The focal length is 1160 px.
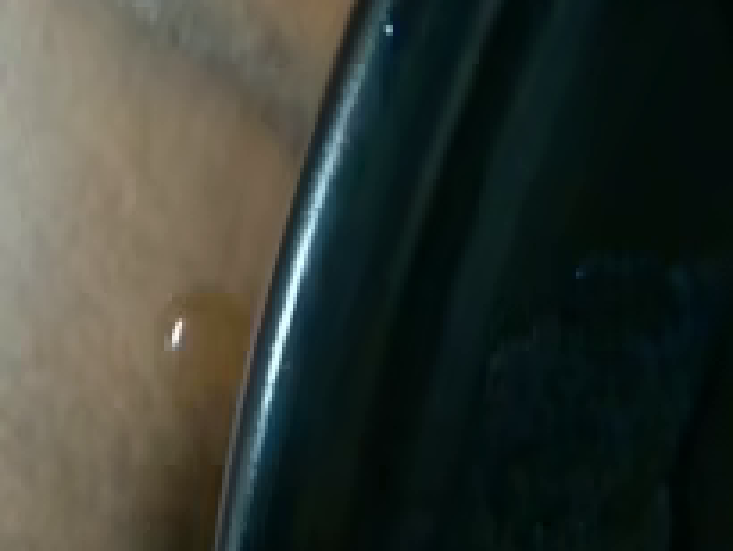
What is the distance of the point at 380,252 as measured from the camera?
0.291 feet

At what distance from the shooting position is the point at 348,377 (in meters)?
0.090

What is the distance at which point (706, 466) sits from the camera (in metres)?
0.097

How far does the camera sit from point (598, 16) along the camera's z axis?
0.089 metres

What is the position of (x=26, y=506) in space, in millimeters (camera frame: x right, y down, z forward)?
(-28, 19, 93)

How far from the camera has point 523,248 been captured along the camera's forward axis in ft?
0.299

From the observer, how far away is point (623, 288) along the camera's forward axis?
0.304ft

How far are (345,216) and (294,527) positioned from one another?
0.081ft

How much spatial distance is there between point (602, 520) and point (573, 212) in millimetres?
26

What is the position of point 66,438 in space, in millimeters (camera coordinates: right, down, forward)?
(-25, 13, 92)

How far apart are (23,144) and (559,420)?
0.154 feet

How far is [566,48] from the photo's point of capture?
3.49 inches

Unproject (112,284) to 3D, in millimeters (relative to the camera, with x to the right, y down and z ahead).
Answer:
(-20, 1, 90)

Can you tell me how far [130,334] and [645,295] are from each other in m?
0.040

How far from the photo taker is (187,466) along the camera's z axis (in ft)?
0.309

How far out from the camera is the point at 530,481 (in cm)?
9.5
